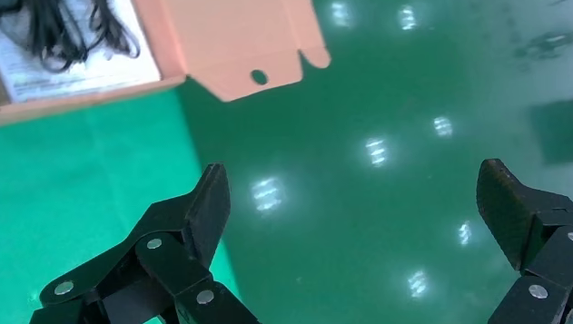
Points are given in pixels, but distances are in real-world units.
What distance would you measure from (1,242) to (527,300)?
16.28 inches

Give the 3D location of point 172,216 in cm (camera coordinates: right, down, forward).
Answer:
(-3.2, 1.6, 11.8)

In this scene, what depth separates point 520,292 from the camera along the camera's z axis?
0.250ft

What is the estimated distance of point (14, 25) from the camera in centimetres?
39.7

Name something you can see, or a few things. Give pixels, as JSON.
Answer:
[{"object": "box", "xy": [75, 102]}]

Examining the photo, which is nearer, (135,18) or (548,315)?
(548,315)

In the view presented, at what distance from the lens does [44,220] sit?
386 millimetres

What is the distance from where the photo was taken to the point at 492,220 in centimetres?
13.1

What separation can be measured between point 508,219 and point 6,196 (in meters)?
0.405

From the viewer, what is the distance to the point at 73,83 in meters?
0.420

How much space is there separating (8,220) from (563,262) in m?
0.418

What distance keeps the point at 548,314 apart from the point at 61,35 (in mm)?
473

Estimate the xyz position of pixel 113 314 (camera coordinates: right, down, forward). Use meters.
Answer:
(-0.040, 0.036, 0.098)

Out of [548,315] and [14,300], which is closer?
[548,315]

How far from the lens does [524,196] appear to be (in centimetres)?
11.4

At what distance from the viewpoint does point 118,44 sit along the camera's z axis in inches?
17.95

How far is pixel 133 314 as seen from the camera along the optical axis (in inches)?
4.07
